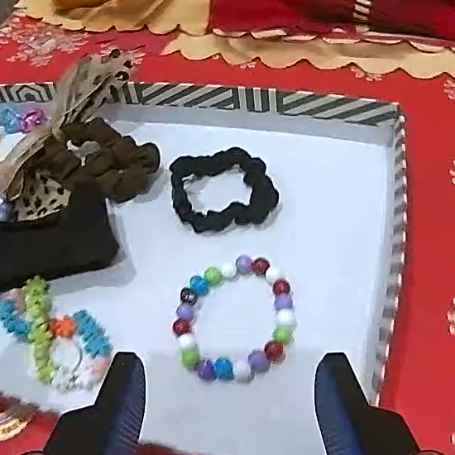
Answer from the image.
Left or right: which way does the tray at (333, 154) travel to reach the black scrunchie at (186, 169) in this shot?
left
Does the black scrunchie at (186, 169) measure wider than 0.026 m? Reply YES or NO.
YES
